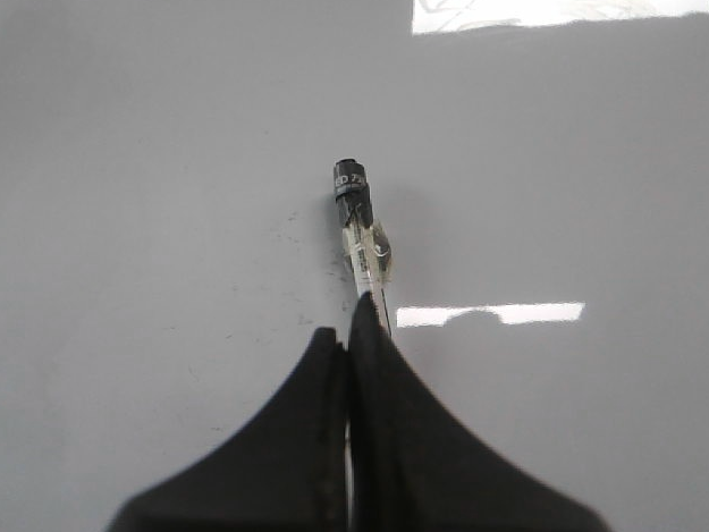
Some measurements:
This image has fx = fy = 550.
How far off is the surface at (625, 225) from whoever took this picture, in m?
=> 0.349m
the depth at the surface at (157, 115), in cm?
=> 36.5cm
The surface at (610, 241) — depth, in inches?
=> 13.7in
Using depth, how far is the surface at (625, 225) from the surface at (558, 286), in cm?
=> 5.8cm
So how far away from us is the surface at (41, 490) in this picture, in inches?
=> 13.0in
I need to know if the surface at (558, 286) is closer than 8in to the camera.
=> no
